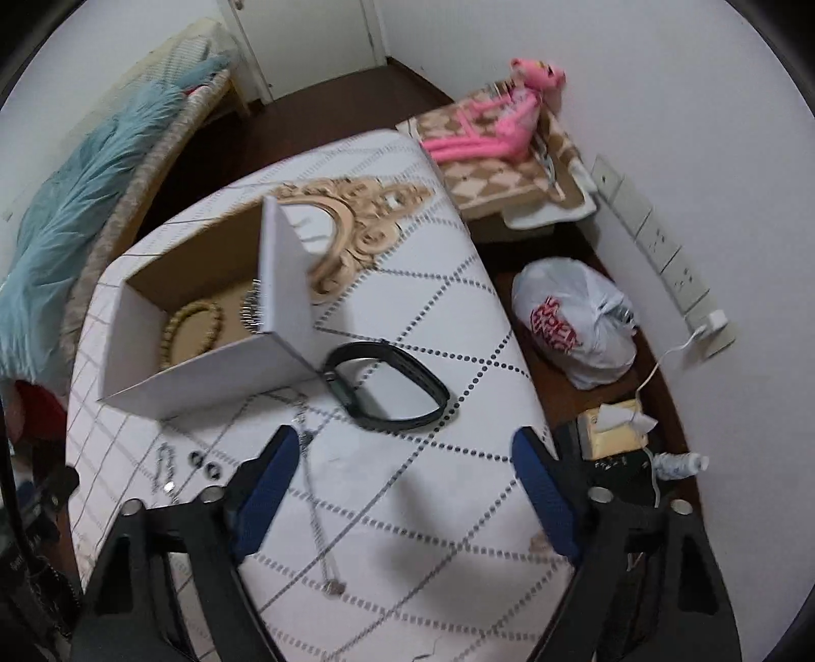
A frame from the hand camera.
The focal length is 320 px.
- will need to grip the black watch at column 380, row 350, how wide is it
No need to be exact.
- It's about 7cm across.
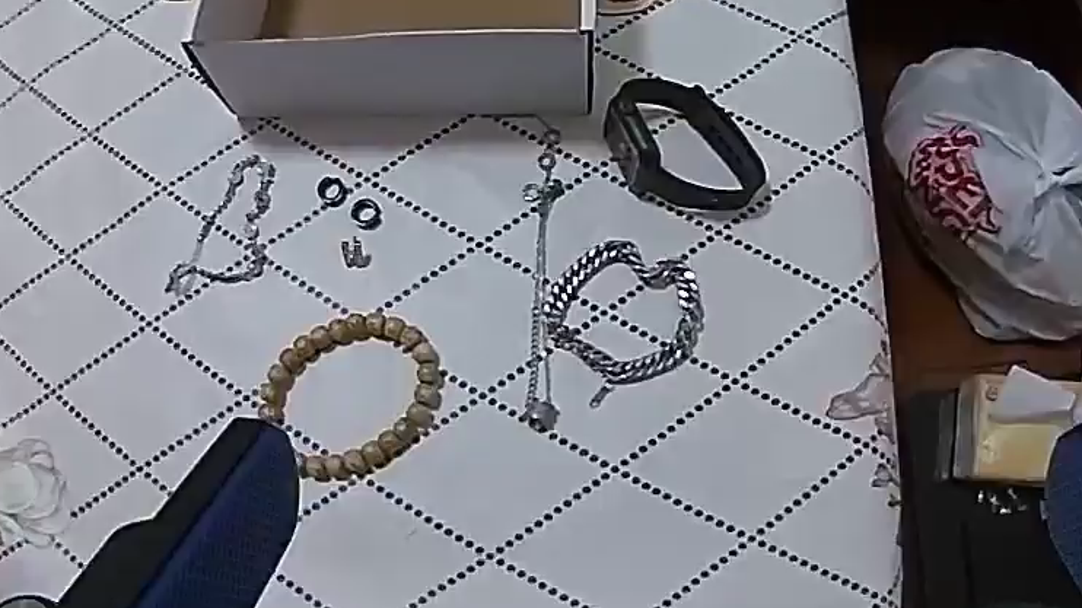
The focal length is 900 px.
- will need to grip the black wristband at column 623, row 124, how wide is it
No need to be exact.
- It's about 8cm across.
